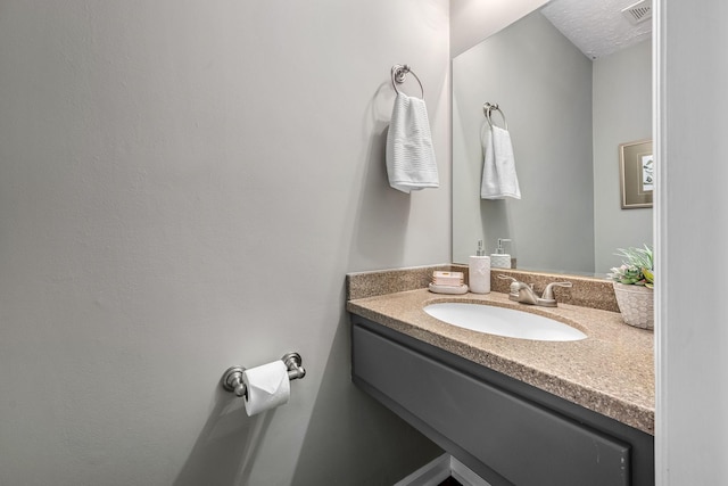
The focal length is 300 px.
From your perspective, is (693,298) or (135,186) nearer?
(693,298)

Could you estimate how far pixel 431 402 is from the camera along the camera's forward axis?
2.49 feet

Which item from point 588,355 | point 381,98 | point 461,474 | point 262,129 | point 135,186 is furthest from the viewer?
point 461,474

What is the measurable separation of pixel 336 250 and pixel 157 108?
2.12 feet

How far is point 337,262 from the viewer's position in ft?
3.57

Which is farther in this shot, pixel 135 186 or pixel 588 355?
pixel 135 186

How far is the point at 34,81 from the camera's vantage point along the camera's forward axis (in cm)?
67

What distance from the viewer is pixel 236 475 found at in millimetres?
913

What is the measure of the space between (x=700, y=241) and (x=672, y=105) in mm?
132

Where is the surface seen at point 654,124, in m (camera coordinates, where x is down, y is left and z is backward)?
(-0.12, -0.29, -0.31)

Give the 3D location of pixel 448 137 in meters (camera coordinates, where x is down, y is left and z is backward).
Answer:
(-0.49, -0.40, -1.42)

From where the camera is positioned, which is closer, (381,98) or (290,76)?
(290,76)

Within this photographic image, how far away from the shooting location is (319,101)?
1.04 metres

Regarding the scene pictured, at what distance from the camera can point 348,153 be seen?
3.62 ft

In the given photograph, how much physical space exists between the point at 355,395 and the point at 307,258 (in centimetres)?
55

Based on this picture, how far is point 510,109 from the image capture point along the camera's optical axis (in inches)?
48.7

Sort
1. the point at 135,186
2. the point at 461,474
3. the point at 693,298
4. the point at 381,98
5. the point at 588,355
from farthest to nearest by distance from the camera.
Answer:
the point at 461,474
the point at 381,98
the point at 135,186
the point at 588,355
the point at 693,298

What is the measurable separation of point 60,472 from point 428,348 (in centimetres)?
91

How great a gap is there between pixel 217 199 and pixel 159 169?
15 centimetres

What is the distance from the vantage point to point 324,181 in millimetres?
1054

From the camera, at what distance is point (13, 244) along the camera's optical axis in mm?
654

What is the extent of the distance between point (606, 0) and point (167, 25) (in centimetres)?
130

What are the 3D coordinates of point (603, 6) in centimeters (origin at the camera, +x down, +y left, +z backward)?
(-75, -76, -97)
